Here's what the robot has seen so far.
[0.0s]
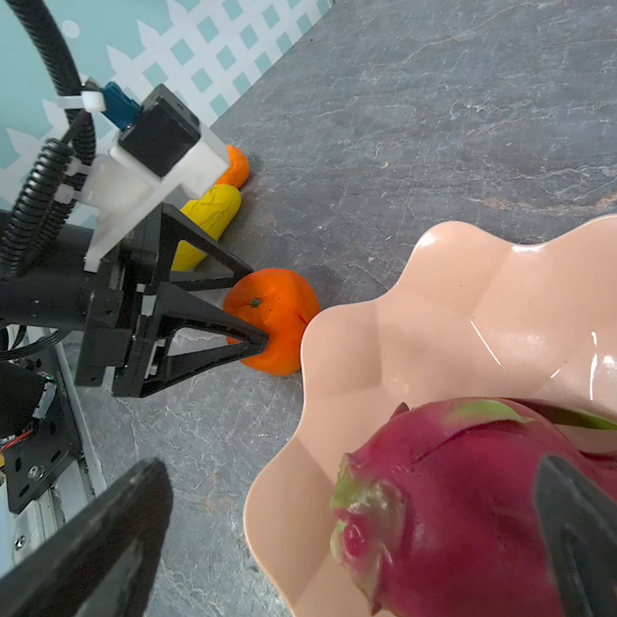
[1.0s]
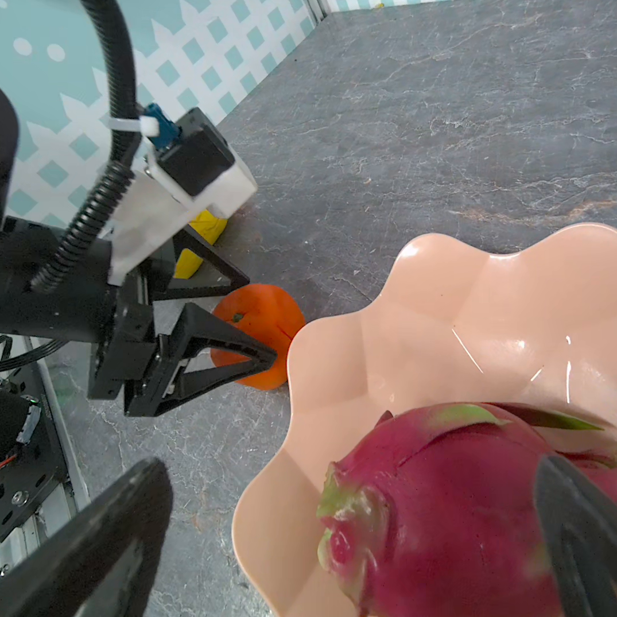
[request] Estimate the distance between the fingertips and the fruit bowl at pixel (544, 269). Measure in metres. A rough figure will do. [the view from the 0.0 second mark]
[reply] 0.18
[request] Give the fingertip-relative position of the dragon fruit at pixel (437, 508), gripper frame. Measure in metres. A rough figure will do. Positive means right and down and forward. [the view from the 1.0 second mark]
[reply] (0.03, 0.05, 0.02)
